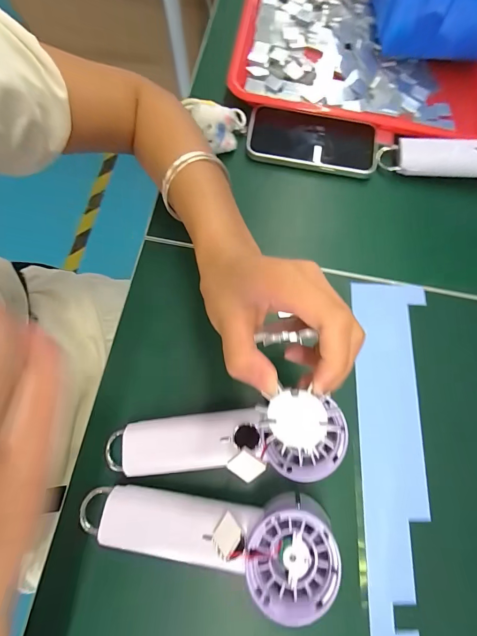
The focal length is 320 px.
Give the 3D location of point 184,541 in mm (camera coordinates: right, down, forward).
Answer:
(-37, 164, 242)

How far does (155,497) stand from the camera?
0.260 meters

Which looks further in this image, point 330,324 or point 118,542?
point 118,542

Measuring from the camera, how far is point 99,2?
861 millimetres

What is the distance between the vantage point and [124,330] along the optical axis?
0.327 metres

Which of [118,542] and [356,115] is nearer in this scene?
[118,542]

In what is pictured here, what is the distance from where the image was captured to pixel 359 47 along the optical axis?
395mm

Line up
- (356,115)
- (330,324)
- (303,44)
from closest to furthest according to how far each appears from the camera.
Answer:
(330,324) < (356,115) < (303,44)

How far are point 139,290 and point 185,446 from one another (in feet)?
0.534

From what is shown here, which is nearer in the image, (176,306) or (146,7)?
(176,306)

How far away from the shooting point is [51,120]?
0.238 metres

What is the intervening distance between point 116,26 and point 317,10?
2.510 feet

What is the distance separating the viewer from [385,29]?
1.224ft

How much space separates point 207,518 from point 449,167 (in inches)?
16.76

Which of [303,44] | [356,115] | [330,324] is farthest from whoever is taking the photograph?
[303,44]

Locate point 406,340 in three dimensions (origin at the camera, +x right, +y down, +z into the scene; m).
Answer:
(0.171, 0.024, 0.306)

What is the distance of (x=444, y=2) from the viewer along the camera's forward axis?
1.028 ft

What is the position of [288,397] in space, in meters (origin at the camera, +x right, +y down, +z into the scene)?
(0.029, 0.044, 0.173)

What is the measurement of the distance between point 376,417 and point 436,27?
438mm

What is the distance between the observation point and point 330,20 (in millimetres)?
407

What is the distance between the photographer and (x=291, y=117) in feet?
1.231

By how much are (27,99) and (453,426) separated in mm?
466

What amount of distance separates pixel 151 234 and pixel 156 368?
0.140m
